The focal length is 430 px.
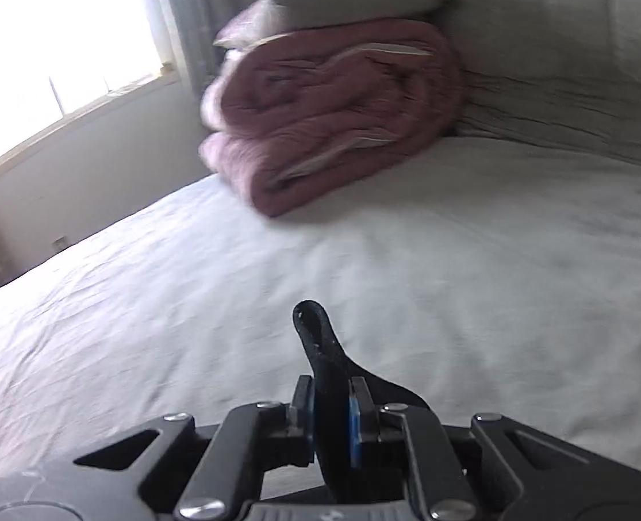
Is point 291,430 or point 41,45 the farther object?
point 41,45

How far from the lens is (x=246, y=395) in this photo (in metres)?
0.36

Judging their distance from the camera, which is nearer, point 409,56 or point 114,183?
point 409,56

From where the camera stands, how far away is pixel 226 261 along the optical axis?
657 millimetres

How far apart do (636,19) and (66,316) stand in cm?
106.2

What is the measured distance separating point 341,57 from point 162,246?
525mm

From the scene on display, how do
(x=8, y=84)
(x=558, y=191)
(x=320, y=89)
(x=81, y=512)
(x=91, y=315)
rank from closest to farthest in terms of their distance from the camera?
(x=81, y=512)
(x=558, y=191)
(x=91, y=315)
(x=320, y=89)
(x=8, y=84)

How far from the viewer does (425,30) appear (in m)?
0.78

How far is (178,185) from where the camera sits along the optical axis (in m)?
2.32

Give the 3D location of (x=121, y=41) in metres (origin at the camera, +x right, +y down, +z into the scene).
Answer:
(-1.173, -1.306, 2.099)

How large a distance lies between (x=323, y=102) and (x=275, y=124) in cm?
10.0

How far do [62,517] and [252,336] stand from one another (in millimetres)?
402

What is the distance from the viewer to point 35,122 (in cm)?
205.0

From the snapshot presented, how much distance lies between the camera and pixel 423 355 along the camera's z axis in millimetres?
334

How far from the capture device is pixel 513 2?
616 mm

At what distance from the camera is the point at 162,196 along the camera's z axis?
230.2 centimetres

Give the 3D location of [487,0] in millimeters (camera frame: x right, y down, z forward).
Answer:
(318, -509, 676)

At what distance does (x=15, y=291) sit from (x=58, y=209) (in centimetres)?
125.9

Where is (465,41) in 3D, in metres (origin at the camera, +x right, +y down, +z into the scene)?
(0.295, -0.455, 0.766)

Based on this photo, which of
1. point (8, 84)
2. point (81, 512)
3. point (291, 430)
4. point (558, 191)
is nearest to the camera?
point (81, 512)

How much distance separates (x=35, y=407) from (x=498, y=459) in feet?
1.94

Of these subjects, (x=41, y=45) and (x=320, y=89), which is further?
(x=41, y=45)

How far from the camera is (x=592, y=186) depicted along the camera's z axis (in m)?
0.46
